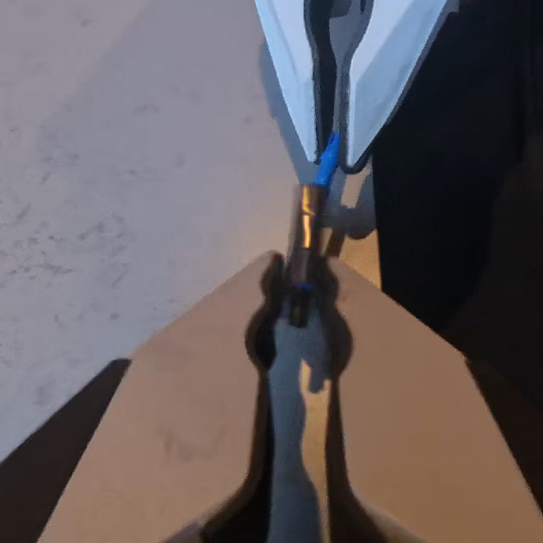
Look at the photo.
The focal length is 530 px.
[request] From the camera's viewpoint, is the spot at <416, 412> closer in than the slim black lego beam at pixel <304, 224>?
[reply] yep
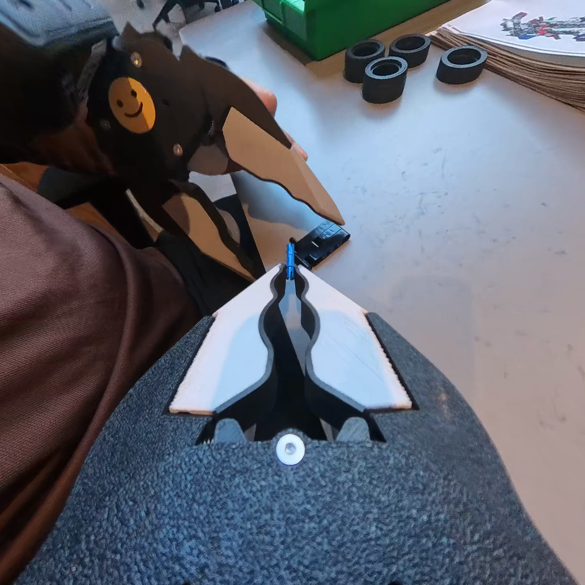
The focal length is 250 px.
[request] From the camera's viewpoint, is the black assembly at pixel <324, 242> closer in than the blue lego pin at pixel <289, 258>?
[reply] nope
